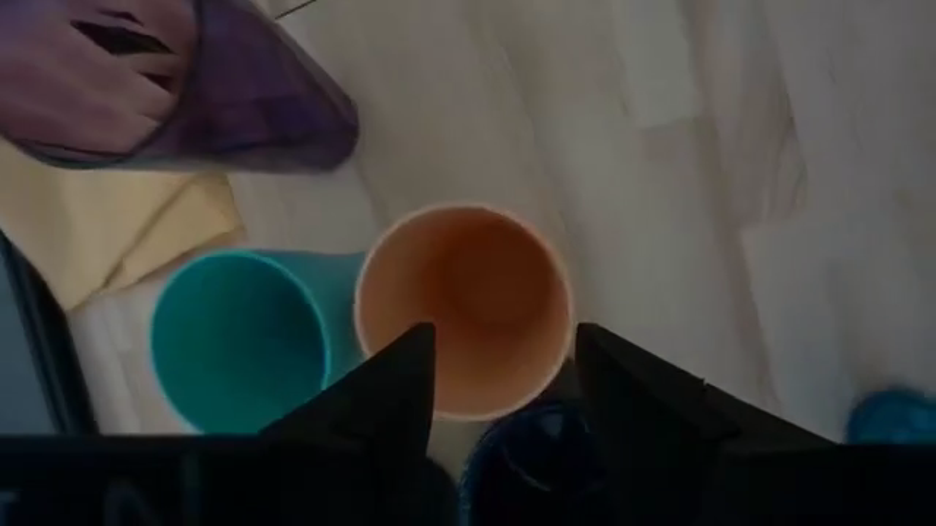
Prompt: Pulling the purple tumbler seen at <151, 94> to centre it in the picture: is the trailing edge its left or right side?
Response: Left.

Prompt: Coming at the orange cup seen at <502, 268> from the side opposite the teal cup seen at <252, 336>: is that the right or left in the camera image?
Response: Right.

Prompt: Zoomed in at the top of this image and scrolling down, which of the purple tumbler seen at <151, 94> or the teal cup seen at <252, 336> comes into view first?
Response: The purple tumbler.

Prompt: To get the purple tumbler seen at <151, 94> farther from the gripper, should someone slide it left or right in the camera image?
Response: Left.

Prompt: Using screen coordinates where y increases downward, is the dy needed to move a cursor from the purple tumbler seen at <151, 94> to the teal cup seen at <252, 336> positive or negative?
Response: Positive.

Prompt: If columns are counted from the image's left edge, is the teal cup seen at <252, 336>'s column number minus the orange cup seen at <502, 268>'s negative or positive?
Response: Negative.

